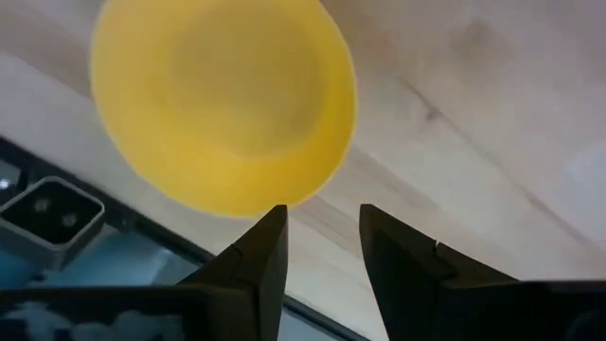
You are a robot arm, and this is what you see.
How far apart are the point at (33, 182) and the point at (313, 246) in real space, point to point?
A. 34.8 cm
B. 12.3 cm
C. 20.7 cm
D. 7.3 cm
C.
Tell me by how much the point at (313, 246) is farther from the camera than the point at (365, 106).
A. 3.9 cm
B. 5.6 cm
C. 2.7 cm
B.
Does the point at (33, 182) appear deeper in the image than the point at (526, 91)?
A. No
B. Yes
B.
What's the distance to the point at (361, 134) from the camera position?
A. 7.9 cm
B. 18.8 cm
C. 12.2 cm
B.
How far is the point at (279, 65) from me, looking through this camera?
A. 6.8 cm
B. 4.3 cm
C. 10.6 cm
D. 16.6 cm
D.
depth from camera for the point at (23, 209)
A. 18.9 cm
B. 8.7 cm
A.
Q: distance between the point at (526, 91) and the point at (365, 106)?
A. 16.7 cm
B. 4.7 cm
C. 8.9 cm
C.
